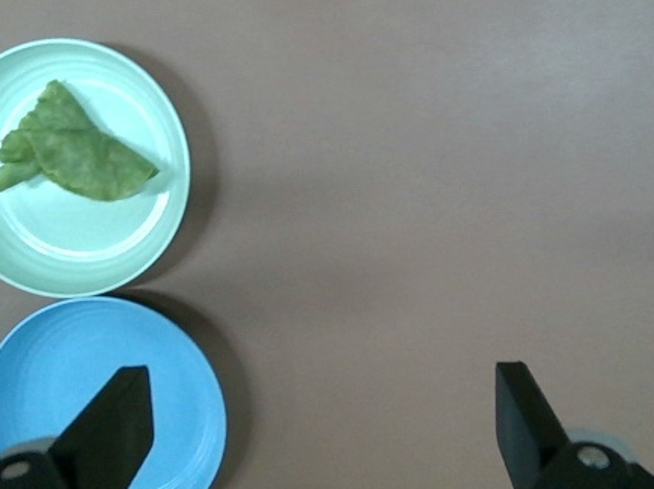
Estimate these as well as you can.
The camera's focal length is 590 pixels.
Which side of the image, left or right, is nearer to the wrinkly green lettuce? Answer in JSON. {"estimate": "left"}
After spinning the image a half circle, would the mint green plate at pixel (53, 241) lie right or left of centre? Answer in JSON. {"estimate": "right"}
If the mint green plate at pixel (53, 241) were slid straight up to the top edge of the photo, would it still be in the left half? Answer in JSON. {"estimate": "yes"}
